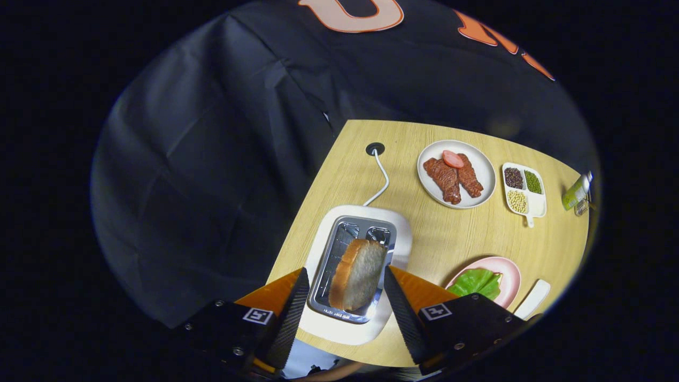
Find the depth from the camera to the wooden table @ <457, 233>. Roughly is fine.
About 31 cm.

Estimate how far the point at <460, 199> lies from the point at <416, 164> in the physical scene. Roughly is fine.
About 16 cm.

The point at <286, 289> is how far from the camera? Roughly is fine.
About 10 cm.

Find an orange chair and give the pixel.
No orange chair in this image.

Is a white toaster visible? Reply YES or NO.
YES.

